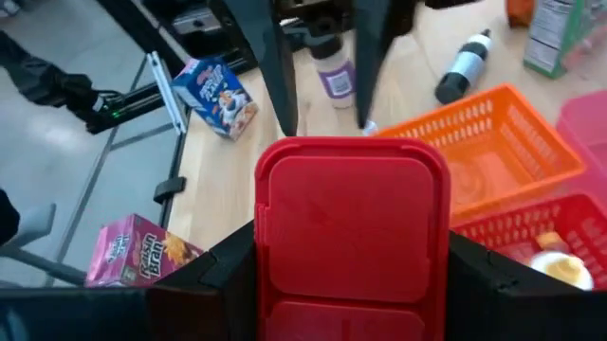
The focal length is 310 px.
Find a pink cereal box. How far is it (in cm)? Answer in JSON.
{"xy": [139, 254], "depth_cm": 29.7}
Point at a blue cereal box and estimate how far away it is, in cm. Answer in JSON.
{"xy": [207, 86], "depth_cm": 43.4}
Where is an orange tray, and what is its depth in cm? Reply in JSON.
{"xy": [508, 155], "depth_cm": 31.6}
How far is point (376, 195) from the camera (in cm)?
7.2
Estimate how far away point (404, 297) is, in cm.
7.2
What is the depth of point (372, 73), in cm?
13.9
